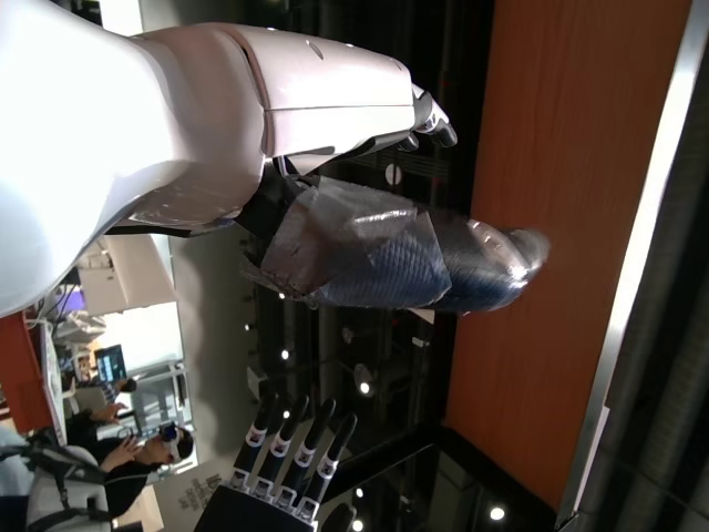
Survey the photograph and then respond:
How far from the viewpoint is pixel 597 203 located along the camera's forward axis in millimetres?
517

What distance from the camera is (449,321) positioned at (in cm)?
78.1

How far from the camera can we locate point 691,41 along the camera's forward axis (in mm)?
422

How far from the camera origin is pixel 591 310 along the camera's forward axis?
55.0 cm

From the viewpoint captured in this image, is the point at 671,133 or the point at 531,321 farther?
the point at 531,321

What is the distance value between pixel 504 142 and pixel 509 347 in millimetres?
312

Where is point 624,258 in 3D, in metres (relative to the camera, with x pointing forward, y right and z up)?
(0.499, 0.298, 0.009)

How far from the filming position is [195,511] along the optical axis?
4919 millimetres

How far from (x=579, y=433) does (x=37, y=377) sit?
1.288 metres

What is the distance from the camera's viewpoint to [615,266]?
51.1cm

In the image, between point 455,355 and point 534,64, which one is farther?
point 455,355

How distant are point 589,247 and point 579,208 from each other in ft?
0.162

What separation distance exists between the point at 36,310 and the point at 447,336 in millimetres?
1334

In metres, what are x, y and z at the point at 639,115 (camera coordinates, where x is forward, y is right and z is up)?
(0.459, 0.291, 0.159)

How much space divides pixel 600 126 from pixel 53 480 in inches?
78.33

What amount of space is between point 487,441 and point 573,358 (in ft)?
0.878

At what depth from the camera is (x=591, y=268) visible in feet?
1.770

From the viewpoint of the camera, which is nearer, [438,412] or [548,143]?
[548,143]

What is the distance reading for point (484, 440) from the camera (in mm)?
775

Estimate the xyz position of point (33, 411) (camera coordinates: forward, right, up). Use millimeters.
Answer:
(1178, -895, -393)

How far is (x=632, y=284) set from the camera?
20.60 inches
